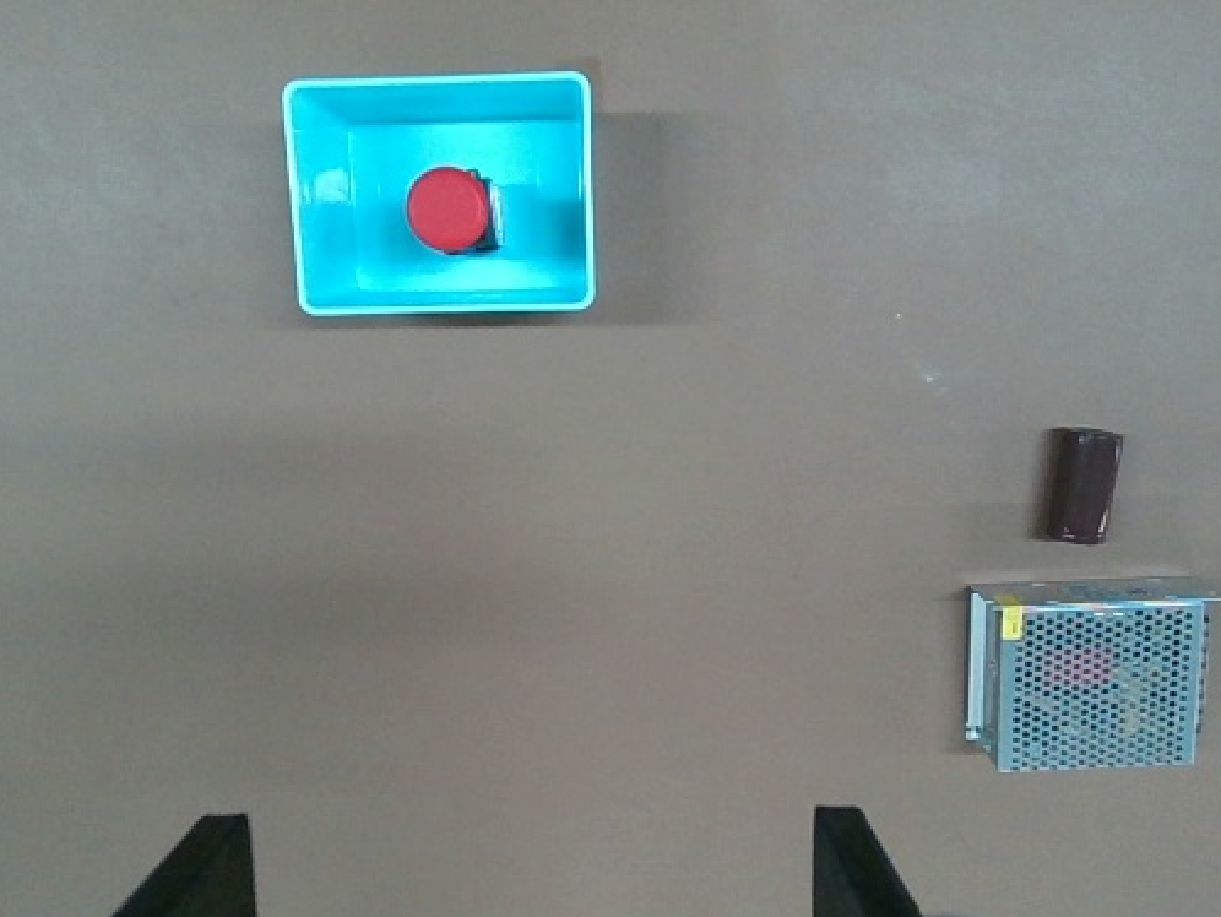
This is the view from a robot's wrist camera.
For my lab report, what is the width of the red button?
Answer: 38 mm
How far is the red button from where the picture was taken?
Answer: 442 mm
